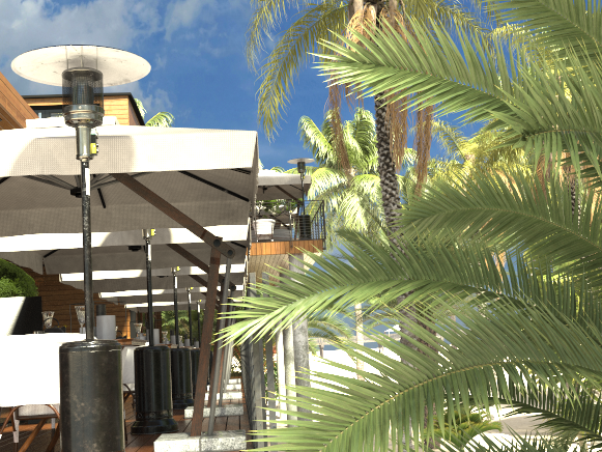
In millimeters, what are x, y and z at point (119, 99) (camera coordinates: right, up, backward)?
(-4448, 3114, -22671)

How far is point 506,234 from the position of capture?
4.94 m

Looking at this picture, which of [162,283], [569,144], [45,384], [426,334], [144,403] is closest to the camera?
[569,144]

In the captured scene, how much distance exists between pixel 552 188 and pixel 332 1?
60.7 feet

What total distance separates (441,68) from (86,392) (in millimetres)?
2255

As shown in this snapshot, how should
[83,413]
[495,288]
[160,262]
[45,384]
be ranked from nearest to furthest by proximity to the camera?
[495,288], [83,413], [45,384], [160,262]

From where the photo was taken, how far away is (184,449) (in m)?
5.87

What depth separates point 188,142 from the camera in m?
5.23

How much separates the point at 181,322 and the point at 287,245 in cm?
1655

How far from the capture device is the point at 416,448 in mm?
2558

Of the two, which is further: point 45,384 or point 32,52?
point 45,384

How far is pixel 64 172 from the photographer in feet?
17.0

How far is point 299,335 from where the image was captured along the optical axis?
899 inches

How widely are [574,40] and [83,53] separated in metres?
2.46

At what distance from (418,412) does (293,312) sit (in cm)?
145

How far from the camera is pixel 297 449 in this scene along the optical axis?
2.63m

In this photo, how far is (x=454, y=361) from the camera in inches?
115

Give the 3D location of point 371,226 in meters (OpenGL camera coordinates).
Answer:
(4.11, -0.03, -53.53)

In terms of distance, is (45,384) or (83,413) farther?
(45,384)

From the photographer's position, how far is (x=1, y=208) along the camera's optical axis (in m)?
7.44

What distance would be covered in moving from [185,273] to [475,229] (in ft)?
23.6

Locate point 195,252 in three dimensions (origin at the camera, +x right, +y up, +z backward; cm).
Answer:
(-125, -31, -1092)

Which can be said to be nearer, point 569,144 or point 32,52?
point 569,144
